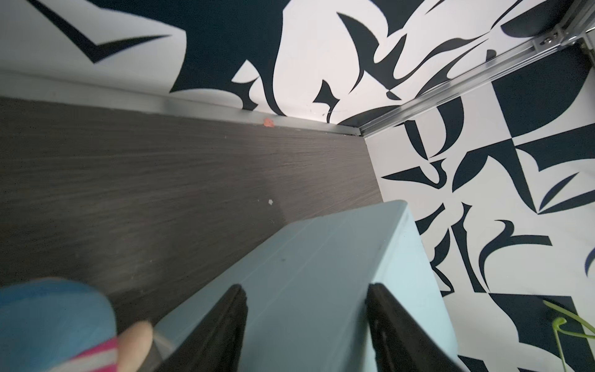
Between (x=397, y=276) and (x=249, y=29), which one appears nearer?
(x=397, y=276)

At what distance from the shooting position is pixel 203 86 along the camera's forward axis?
252 mm

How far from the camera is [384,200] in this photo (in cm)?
66.4

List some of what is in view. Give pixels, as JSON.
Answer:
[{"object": "cabinet", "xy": [306, 258]}]

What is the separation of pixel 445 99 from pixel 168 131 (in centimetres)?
61.2

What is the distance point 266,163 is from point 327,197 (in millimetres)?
146

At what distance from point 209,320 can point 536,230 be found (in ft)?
2.224

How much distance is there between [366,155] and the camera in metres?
0.595

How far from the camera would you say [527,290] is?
477 millimetres

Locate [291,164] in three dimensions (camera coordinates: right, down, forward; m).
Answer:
(-0.018, -0.023, 0.343)

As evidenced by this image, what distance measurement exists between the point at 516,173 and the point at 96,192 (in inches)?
28.28

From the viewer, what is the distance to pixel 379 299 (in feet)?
0.273

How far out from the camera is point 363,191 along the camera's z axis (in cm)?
51.6

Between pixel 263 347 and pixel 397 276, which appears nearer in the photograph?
pixel 263 347

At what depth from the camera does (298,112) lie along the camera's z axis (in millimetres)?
406

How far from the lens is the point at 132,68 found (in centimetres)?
19.5

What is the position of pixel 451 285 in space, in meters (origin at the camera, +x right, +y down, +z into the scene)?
(0.410, 0.273, 0.569)
